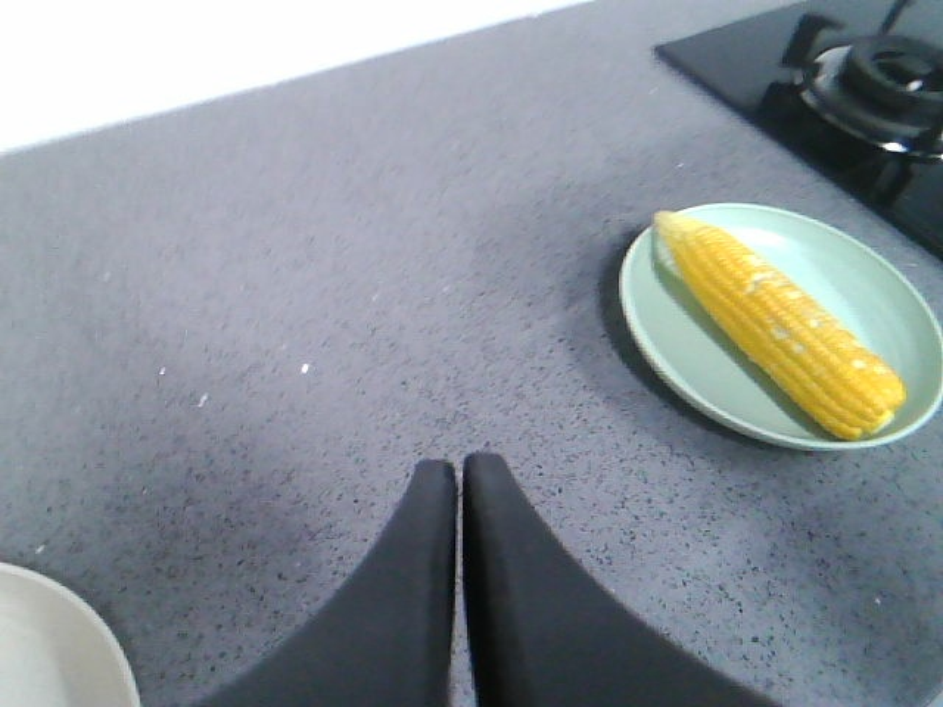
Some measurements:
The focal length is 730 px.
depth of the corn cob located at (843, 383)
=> roughly 39.4 centimeters
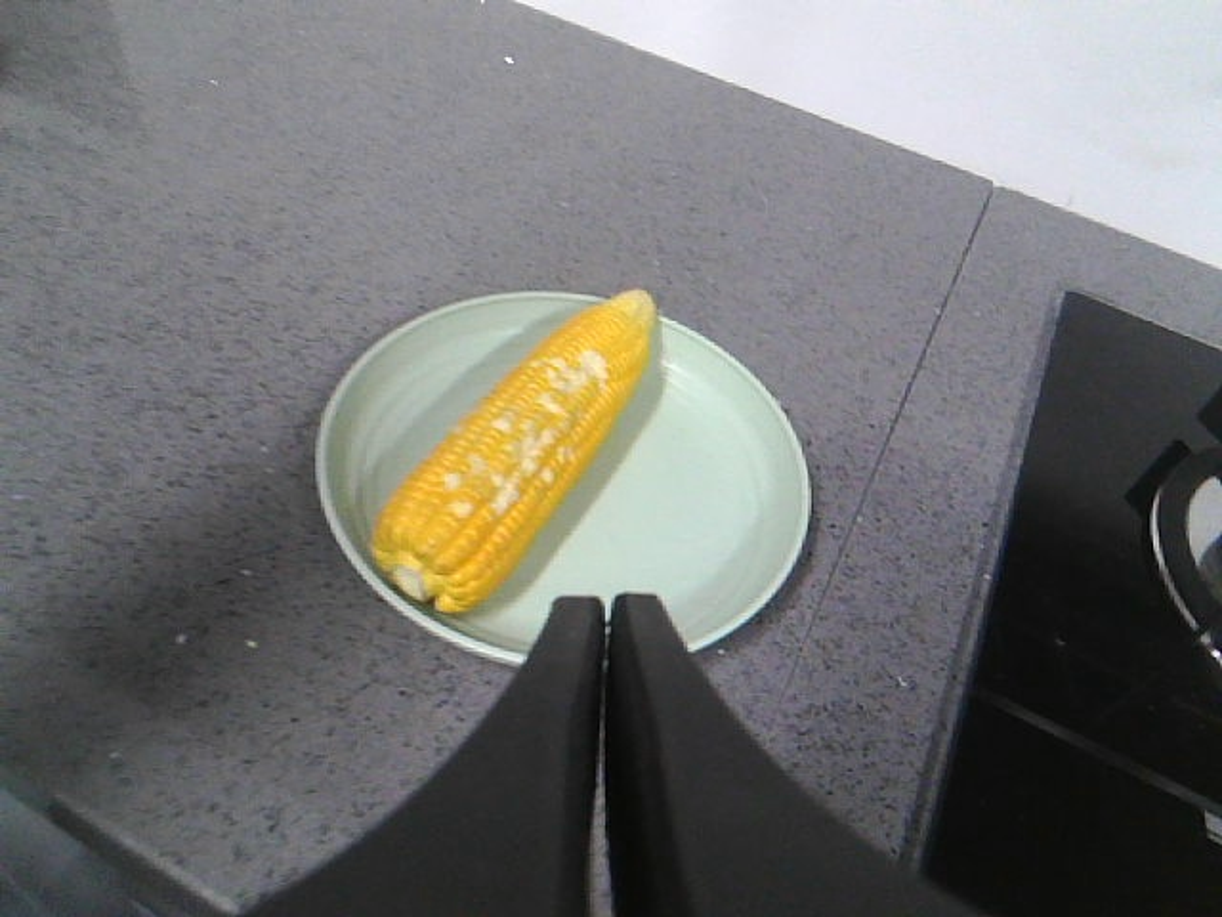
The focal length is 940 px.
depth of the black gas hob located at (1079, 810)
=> roughly 33.7 centimeters
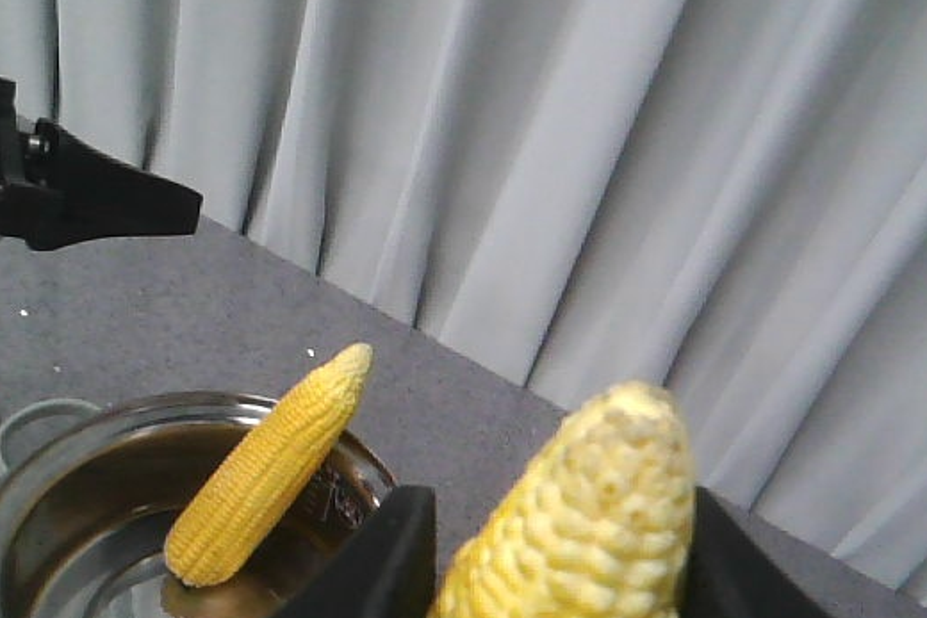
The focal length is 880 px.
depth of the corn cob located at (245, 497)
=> roughly 54.9 centimeters
